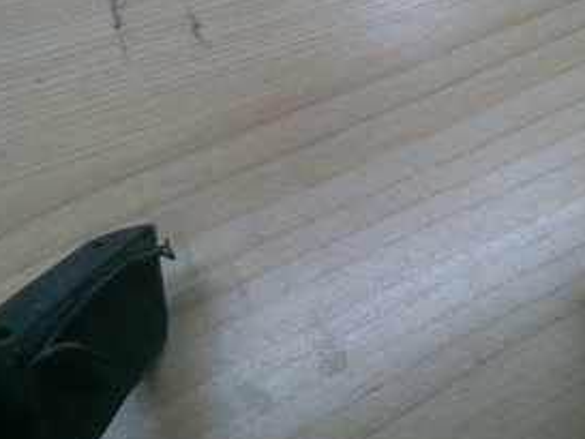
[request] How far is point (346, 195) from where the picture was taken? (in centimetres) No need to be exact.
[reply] 11 centimetres
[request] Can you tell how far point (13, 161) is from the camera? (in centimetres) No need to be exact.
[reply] 12 centimetres
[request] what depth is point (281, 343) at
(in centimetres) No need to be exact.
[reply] 10 centimetres
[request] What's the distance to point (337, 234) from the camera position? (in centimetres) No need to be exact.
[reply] 11 centimetres
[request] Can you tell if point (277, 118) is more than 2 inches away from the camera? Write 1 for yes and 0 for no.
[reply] 1
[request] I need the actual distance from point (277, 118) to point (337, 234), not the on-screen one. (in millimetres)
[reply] 36 millimetres
